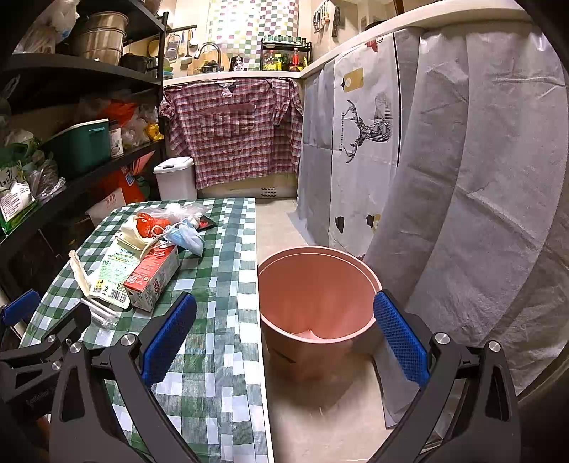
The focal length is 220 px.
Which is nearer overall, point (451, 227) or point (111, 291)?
point (111, 291)

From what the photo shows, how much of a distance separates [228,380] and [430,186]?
0.406 meters

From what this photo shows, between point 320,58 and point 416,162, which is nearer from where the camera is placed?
point 416,162

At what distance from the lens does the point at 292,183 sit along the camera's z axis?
1.415m

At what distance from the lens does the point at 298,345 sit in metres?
0.300

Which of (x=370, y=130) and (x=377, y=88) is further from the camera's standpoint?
(x=370, y=130)

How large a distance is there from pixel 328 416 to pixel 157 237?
547 mm

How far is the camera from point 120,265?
0.958ft

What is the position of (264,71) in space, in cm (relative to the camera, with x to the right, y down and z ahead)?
(-11.5, -92.1, 99.3)

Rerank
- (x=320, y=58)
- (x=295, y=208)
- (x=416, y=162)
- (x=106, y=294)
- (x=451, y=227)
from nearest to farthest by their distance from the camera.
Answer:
(x=106, y=294), (x=451, y=227), (x=416, y=162), (x=320, y=58), (x=295, y=208)

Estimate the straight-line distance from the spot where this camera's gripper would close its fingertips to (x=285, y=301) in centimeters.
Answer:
41.8

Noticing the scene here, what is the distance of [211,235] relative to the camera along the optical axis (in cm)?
46.0

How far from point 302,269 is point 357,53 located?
1.941 ft

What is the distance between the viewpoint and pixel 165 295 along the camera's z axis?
11.88 inches

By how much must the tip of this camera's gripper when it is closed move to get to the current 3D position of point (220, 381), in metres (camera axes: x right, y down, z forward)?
(-0.072, 0.129, 0.067)

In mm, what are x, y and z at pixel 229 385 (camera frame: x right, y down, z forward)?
(-61, 167, 193)

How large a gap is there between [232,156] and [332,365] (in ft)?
3.809

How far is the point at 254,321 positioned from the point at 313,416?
35.9 cm

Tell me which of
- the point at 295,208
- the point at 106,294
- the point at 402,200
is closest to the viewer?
the point at 106,294

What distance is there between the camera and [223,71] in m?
1.296

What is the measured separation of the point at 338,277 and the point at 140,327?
16.36 inches

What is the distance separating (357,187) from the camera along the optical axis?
1.885ft

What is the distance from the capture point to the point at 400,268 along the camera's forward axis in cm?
37.7

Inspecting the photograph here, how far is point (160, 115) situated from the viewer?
3.148ft

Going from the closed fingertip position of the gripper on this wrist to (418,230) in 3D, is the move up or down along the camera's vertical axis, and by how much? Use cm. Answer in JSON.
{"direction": "up", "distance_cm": 4.3}

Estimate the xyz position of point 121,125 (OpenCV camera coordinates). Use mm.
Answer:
(-691, -461, 650)

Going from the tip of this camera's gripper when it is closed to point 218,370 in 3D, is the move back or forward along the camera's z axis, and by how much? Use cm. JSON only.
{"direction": "forward", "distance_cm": 7.8}
